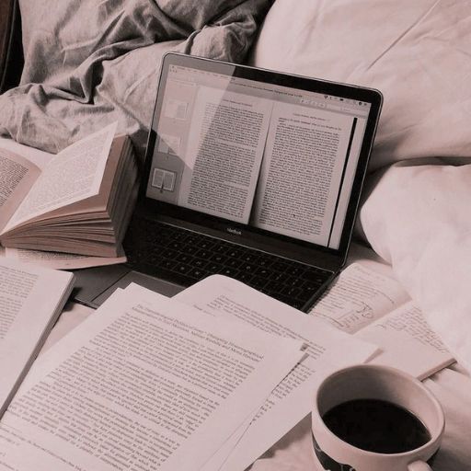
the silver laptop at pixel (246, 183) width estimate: 32.5 cm.
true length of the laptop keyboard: 22.8 cm.
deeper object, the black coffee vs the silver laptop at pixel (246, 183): The silver laptop.
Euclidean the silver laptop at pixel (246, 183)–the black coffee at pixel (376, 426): 43.5 cm.
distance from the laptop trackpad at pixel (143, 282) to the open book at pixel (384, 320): 26.8 cm.
